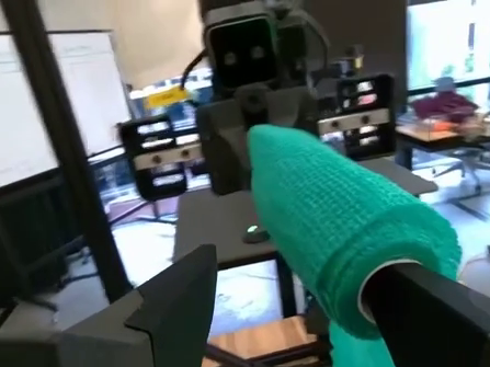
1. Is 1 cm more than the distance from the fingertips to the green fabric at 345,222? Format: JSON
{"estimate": false}
